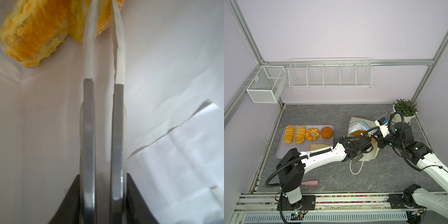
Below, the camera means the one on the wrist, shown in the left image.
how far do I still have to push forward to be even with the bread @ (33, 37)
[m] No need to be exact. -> 0.12 m
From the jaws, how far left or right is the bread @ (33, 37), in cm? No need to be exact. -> 8 cm left
